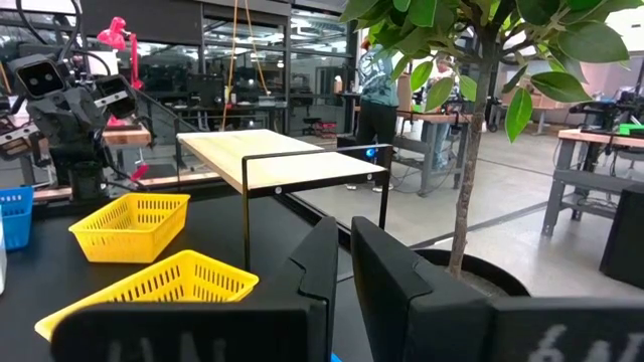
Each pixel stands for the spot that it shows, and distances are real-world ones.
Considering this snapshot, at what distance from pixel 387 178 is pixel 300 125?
4.10 metres

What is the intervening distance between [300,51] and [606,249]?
3.73 metres

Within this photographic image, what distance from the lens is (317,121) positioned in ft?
14.93

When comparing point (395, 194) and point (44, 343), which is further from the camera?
point (395, 194)

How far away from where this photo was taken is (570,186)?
251.6 cm

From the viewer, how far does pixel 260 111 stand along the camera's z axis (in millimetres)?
4173

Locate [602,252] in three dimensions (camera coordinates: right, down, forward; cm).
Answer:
(185.5, 47.5, 213.0)

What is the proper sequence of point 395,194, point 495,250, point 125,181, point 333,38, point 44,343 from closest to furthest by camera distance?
1. point 44,343
2. point 125,181
3. point 495,250
4. point 395,194
5. point 333,38

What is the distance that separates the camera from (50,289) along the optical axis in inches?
15.36

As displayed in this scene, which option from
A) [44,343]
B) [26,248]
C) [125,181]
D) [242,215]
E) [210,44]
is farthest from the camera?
[210,44]

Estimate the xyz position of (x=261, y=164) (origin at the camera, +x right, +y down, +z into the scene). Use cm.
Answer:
(-6.4, -1.8, 35.9)

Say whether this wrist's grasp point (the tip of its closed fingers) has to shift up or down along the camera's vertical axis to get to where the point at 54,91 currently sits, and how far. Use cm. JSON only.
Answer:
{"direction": "up", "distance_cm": 14.6}

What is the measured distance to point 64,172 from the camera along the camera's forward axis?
0.64 meters

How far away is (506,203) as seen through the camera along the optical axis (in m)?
3.00

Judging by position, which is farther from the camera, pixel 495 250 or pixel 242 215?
pixel 495 250

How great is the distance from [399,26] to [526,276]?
2.08 meters

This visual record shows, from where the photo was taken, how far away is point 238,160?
17.71 inches

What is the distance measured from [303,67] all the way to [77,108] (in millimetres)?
4140

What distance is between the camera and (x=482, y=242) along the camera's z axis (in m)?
2.26

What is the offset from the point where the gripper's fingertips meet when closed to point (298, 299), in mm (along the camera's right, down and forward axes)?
(-14, 3, -51)

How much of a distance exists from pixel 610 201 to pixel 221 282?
9.728 ft

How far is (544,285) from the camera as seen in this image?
1.78 metres

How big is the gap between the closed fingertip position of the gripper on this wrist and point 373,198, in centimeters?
312.1

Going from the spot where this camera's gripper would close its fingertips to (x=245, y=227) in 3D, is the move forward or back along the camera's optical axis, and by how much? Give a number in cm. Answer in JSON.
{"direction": "forward", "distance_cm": 23.6}

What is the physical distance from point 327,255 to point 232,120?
4209 mm

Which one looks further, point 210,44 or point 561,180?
point 210,44

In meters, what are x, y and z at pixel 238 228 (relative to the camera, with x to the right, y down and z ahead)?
(-0.140, 0.084, 0.572)
